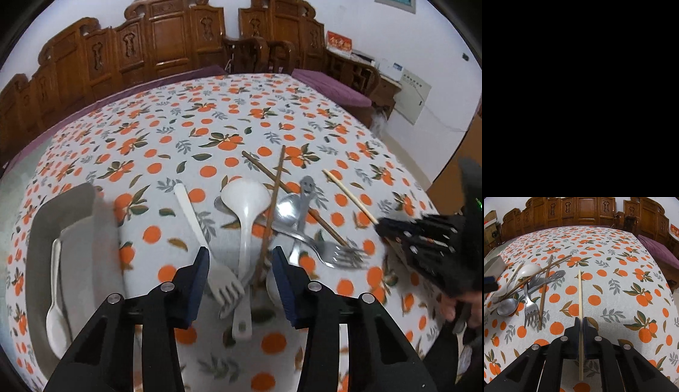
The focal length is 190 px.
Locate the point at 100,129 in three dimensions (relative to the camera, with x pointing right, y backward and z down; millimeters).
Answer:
(-330, -315, -178)

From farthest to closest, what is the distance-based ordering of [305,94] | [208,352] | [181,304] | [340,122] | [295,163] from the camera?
1. [305,94]
2. [340,122]
3. [295,163]
4. [208,352]
5. [181,304]

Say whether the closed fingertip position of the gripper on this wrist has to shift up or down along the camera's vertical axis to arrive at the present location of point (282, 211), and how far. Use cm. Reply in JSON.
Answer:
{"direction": "up", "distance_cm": 2.8}

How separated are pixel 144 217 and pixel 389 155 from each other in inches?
18.26

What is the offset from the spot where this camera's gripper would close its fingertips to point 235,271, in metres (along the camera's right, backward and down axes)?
(-0.005, -0.033, 0.026)

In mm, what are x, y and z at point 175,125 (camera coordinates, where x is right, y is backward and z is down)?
(-119, -302, -146)

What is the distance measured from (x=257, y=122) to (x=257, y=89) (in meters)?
0.192

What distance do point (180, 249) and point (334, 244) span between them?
161mm

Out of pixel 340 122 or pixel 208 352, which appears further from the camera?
pixel 340 122

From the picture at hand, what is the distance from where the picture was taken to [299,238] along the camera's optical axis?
18.1 cm

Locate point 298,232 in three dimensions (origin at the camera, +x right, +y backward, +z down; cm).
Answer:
(6.0, -18.4, 2.8)

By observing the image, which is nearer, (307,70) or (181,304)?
(181,304)

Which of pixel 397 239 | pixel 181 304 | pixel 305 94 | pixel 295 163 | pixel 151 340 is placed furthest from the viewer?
pixel 305 94

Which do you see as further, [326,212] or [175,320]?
[326,212]

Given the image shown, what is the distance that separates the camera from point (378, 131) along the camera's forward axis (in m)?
1.214

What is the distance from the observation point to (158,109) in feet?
1.146

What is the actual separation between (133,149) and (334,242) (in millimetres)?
321

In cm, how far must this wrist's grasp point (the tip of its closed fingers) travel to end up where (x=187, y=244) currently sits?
7.0

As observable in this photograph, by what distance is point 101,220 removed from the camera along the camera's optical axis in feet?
0.466

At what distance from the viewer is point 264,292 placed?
15.2 centimetres

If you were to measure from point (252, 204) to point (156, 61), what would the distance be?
116.3cm

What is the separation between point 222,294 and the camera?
0.149 meters

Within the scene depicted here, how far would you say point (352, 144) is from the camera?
29.5 centimetres

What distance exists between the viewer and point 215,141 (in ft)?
0.893

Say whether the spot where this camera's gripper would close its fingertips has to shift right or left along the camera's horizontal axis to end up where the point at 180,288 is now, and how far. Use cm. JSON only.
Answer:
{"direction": "left", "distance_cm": 2.9}

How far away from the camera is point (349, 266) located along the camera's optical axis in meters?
0.165

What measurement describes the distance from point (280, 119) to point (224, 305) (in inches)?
12.65
